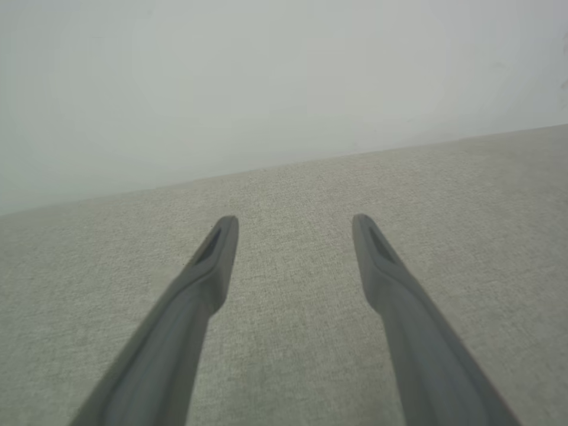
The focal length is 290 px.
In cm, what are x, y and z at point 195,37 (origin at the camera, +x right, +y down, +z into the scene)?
(-12.5, -24.9, 40.6)

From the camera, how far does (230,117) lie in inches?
18.59

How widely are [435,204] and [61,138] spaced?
532 mm

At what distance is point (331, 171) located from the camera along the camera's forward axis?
12.98 inches

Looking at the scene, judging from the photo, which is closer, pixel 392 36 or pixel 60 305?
pixel 60 305

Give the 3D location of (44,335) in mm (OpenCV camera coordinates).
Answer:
(-148, 76, 184)

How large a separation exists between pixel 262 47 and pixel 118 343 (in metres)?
0.41

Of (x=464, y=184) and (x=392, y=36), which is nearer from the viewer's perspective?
(x=464, y=184)

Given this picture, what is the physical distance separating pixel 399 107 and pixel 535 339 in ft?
1.48

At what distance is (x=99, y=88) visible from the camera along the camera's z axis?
425mm

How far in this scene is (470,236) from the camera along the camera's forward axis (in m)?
0.21

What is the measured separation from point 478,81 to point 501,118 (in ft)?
0.36

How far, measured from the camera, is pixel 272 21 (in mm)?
407

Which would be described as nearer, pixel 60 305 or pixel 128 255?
pixel 60 305

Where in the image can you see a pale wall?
(224, 77)

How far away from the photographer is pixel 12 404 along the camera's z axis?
0.495 feet

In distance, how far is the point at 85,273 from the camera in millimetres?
229

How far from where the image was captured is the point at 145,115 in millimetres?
453
